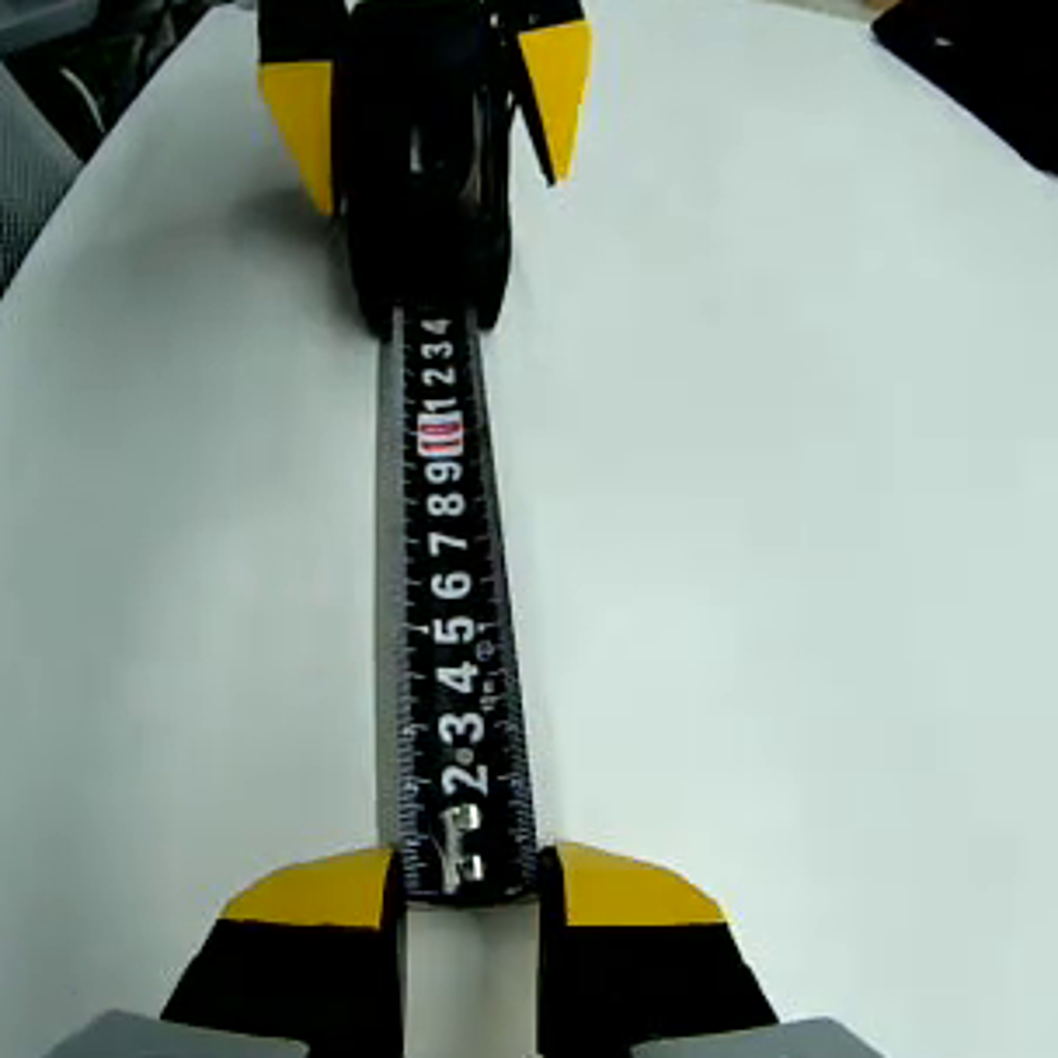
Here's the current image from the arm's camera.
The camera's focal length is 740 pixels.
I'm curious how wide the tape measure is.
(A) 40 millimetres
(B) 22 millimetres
B
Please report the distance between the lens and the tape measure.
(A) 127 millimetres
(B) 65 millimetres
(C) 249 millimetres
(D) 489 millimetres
A
